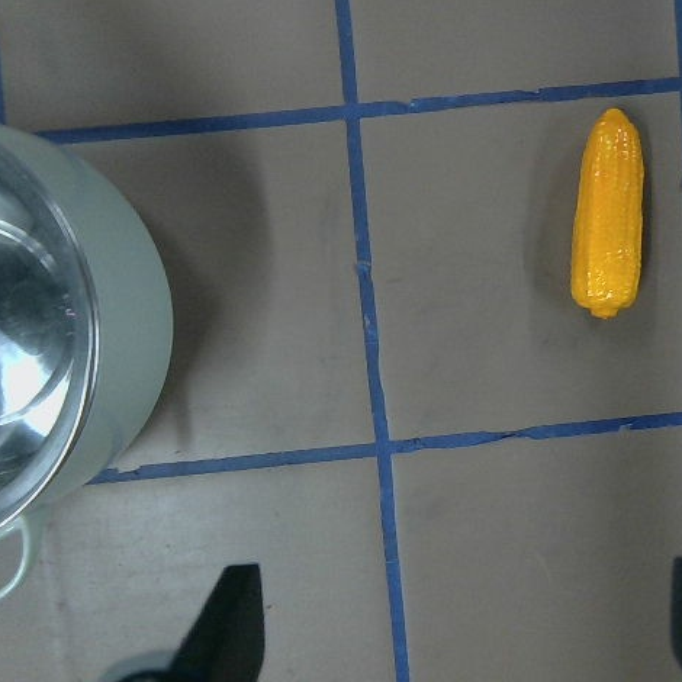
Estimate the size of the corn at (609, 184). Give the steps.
Actual span ≈ 13.7 cm
Opposite edges: (603, 317), (613, 109)
Span in the image = √((613 - 603)² + (317 - 109)²) = 208 px
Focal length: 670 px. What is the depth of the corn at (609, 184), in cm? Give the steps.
Distance from the camera = focal length × actual span / span in the image = 670 × 13.7 / 208 = 44.1 cm
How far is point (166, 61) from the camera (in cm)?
45.5
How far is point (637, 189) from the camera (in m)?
0.442
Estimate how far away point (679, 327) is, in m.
0.483
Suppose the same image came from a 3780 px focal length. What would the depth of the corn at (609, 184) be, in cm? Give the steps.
Distance from the camera = focal length × actual span / span in the image = 3780 × 13.7 / 208 = 249.0 cm
